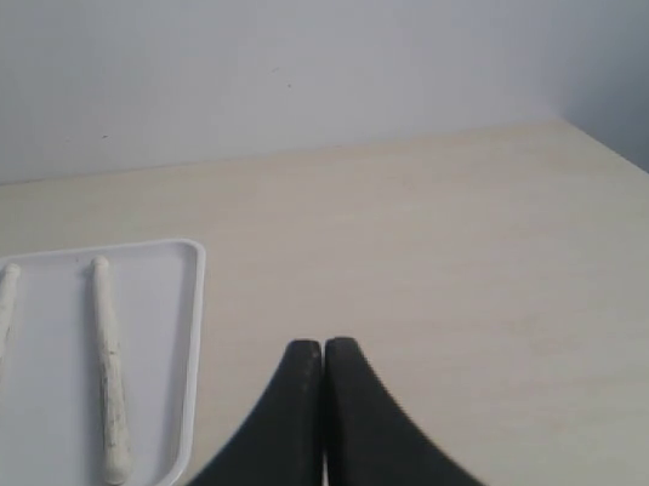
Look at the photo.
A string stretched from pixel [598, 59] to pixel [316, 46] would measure 34.0 cm.
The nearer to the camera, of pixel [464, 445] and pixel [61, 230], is pixel [464, 445].
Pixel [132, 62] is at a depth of 61.9 cm.
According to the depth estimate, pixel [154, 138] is 67.1 cm from the camera.
